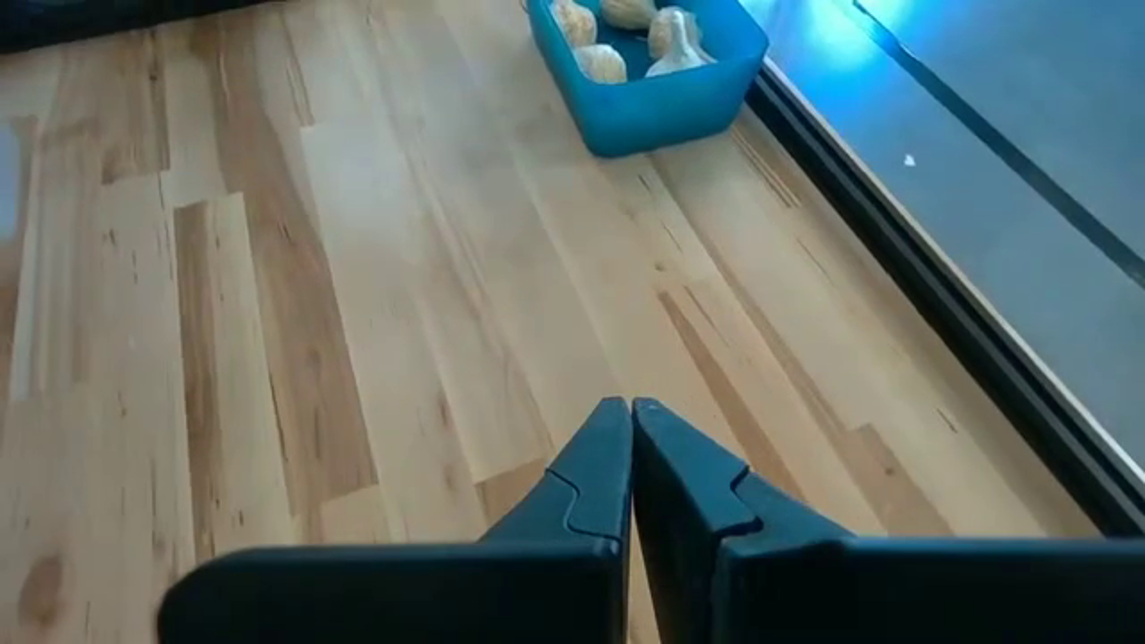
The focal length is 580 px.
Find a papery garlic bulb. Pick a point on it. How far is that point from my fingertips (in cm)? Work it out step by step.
Where the fingertips would meet: pixel (639, 421), depth ≈ 10.9 cm
Papery garlic bulb: pixel (598, 59), depth ≈ 39.1 cm
Forward = object depth - fingertip depth = 39.1 - 10.9 = 28.2 cm
Right of the fingertips ≈ 0.0 cm
Down from the fingertips ≈ -19.6 cm
Distance = √(forward² + right² + down²) = √(28.2² + 0.0² + (-19.6)²) = 34.3 cm
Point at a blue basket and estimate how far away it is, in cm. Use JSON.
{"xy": [641, 115], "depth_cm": 37.1}
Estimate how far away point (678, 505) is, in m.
0.07
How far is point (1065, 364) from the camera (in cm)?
129.9
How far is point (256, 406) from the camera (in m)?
0.31
